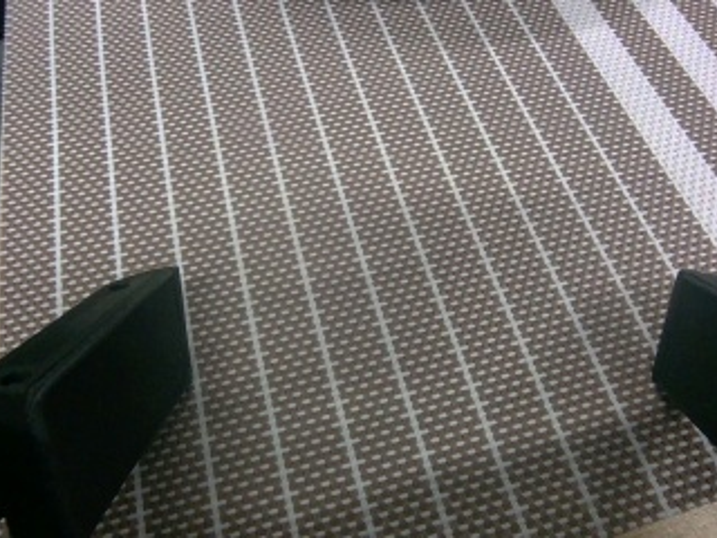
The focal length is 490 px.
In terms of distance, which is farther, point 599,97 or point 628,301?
point 599,97

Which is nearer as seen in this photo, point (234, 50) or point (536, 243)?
point (536, 243)

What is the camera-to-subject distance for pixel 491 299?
0.330 ft

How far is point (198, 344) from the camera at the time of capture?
99mm

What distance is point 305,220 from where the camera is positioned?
0.360 ft

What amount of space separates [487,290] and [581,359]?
0.075 ft

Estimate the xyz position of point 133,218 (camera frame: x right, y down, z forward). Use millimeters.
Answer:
(-51, -11, 112)

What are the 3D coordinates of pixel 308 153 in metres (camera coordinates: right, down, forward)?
(-0.012, -0.028, 0.118)

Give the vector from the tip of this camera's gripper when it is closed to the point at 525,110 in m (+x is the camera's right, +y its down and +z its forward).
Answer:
(0.029, -0.048, 0.009)

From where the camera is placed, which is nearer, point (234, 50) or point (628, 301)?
point (628, 301)

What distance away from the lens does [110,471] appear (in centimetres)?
6.6

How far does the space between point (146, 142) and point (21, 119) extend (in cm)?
3.4

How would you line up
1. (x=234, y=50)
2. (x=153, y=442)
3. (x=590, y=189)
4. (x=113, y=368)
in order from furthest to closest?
1. (x=234, y=50)
2. (x=590, y=189)
3. (x=153, y=442)
4. (x=113, y=368)

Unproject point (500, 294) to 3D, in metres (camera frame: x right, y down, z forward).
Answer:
(0.030, 0.005, 0.101)

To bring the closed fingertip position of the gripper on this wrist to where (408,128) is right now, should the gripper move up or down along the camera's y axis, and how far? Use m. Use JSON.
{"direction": "up", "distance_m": 0.042}

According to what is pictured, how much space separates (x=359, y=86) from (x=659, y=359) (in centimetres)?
9.4

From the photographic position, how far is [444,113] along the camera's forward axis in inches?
4.80

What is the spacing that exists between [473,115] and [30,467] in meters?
0.111

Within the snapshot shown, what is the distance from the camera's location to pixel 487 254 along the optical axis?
4.13 inches

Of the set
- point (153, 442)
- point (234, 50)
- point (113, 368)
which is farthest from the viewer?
point (234, 50)

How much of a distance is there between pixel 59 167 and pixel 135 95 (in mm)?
26

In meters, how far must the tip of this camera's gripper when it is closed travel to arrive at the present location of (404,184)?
0.027

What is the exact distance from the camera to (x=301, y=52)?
0.132m

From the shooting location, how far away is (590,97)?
0.123 m

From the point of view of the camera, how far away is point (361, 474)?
0.286 feet

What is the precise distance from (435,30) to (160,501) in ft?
0.429

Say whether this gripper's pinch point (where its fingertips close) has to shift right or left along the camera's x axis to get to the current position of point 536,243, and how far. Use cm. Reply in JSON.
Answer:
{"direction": "right", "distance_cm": 2.5}
